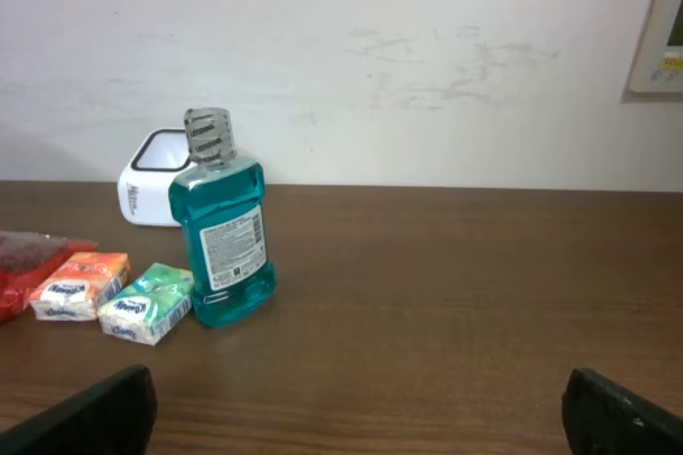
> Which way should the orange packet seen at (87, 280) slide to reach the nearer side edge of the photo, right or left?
Left.
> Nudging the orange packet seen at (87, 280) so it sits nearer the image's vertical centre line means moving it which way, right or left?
Right.
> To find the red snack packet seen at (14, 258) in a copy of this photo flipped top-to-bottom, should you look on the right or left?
Left.
